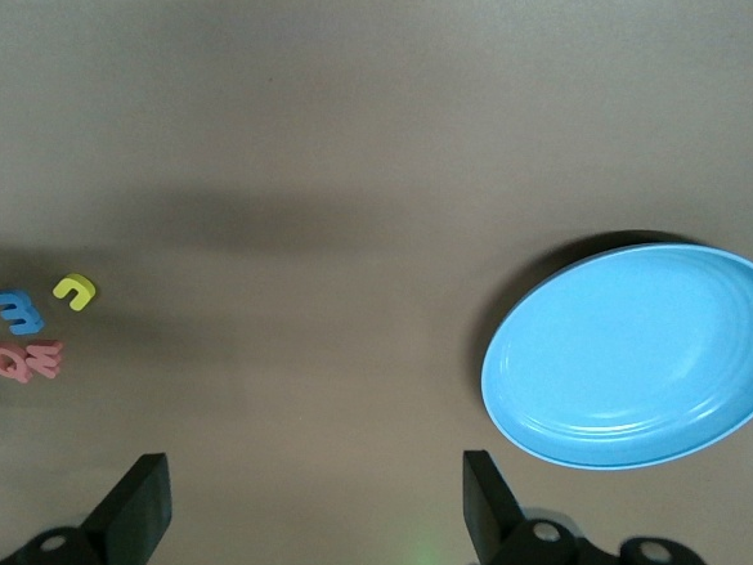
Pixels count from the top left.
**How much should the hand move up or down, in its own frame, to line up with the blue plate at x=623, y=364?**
Down by 0.025 m

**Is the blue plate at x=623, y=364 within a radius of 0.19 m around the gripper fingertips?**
No

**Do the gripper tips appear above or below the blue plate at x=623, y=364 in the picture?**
Below

